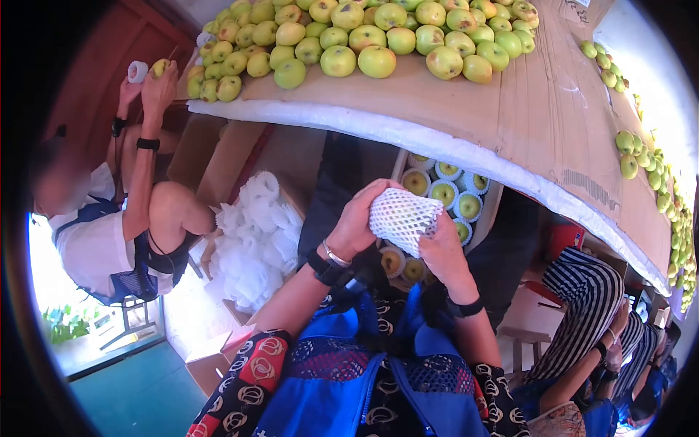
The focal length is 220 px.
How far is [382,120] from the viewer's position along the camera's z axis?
0.351 metres

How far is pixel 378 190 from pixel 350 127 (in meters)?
0.138

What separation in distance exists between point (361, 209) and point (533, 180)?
12.47 inches

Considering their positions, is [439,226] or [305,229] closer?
[439,226]

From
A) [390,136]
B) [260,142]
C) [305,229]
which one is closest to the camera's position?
[390,136]

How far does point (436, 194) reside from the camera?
593mm

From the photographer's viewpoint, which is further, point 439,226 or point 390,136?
point 390,136

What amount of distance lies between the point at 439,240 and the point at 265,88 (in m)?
0.457

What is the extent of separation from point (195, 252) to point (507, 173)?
1266 mm

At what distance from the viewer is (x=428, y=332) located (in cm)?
28.4

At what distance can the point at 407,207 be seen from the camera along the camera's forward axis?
0.922 feet

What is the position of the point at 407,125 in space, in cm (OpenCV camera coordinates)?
(6.2, -16.8, 34.7)

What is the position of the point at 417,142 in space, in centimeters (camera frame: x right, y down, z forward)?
(7.9, -14.0, 35.3)

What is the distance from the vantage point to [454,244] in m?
0.281

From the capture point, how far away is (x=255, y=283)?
50.4 cm

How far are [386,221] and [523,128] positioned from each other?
322mm

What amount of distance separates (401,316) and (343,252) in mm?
135

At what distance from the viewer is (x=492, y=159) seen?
334 mm

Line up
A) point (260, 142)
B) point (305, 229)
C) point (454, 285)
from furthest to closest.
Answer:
point (260, 142) → point (305, 229) → point (454, 285)

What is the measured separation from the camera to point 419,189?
58.6 cm

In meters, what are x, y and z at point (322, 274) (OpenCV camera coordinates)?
(-0.068, 0.069, 0.308)

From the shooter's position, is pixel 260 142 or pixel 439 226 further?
pixel 260 142

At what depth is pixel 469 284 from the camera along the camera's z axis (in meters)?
0.278
